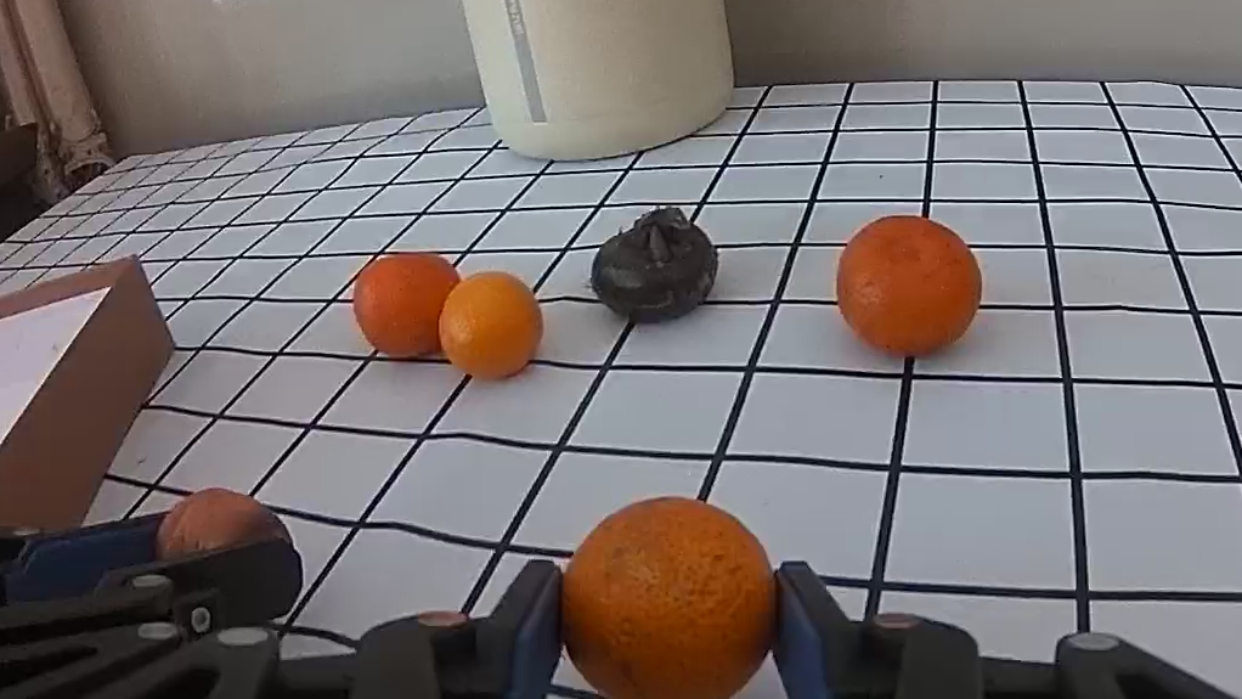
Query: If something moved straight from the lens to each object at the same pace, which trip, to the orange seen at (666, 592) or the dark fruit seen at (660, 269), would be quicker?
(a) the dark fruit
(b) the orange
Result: (b)
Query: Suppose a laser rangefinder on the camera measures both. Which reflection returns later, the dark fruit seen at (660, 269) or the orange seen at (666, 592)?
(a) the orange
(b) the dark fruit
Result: (b)
